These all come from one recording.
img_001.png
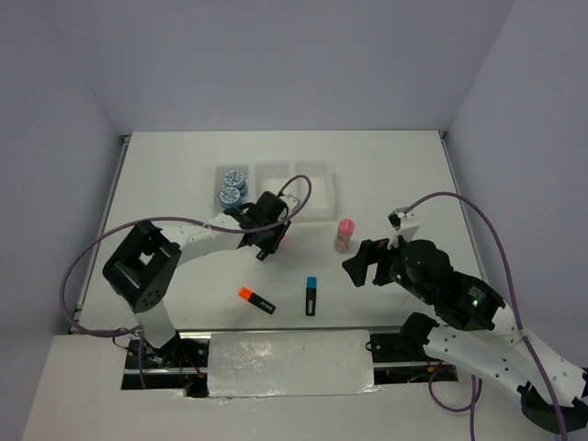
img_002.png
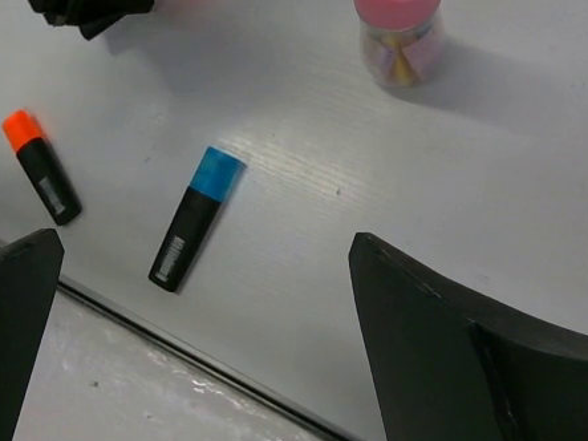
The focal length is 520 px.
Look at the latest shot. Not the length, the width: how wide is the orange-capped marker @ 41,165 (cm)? 2.6 centimeters
